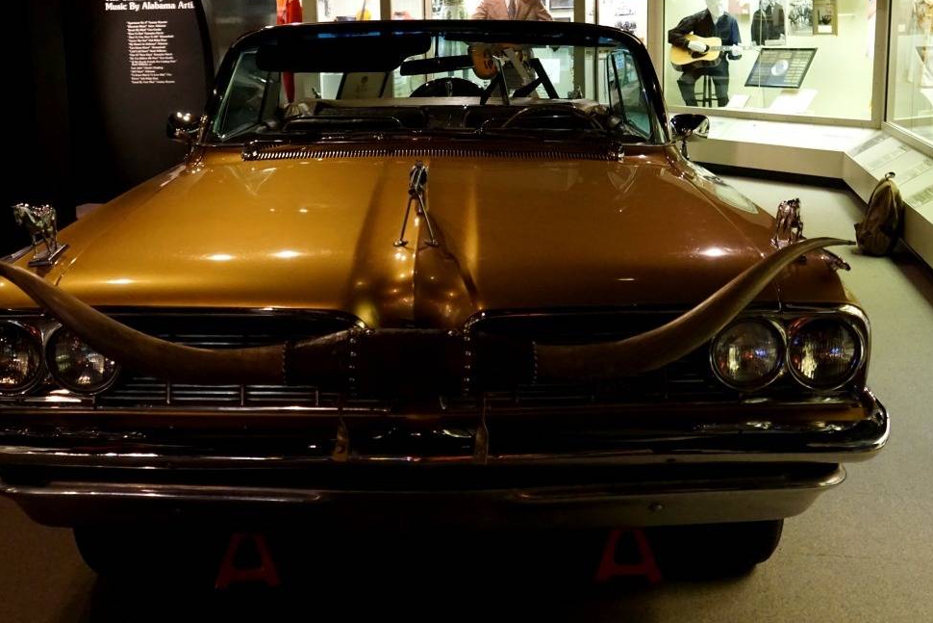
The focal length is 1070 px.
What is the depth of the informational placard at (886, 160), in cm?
928.9
